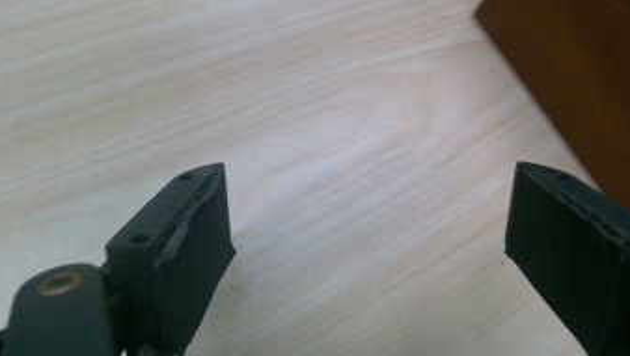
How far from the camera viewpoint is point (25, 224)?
0.126m

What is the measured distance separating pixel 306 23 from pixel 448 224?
0.324ft

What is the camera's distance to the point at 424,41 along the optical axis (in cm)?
17.2

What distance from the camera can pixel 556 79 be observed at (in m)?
0.154

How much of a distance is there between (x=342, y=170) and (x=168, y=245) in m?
0.083

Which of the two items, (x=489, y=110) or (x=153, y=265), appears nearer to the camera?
(x=153, y=265)

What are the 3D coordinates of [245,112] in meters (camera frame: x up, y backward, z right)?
(0.024, -0.149, -0.026)

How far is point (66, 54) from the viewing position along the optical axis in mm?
147

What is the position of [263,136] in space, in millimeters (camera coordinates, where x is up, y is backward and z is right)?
(15, -147, -18)

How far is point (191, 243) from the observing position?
0.078 metres

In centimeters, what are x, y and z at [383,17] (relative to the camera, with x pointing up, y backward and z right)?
(7.0, -17.3, 3.0)

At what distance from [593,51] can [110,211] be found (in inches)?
6.78

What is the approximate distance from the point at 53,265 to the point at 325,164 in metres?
0.090

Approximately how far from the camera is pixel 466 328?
0.435ft

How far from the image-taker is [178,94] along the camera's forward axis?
0.484 ft

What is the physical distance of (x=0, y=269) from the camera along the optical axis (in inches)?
4.77

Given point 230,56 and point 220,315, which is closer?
point 220,315

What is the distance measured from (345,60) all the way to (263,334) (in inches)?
4.18

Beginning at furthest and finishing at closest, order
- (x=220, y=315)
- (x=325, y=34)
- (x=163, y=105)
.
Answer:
(x=325, y=34)
(x=163, y=105)
(x=220, y=315)

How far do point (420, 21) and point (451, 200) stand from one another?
0.083 meters

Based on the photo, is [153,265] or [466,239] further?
[466,239]

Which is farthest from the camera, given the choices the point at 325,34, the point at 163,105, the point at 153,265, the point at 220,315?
the point at 325,34

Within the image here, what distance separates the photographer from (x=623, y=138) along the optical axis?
139 mm
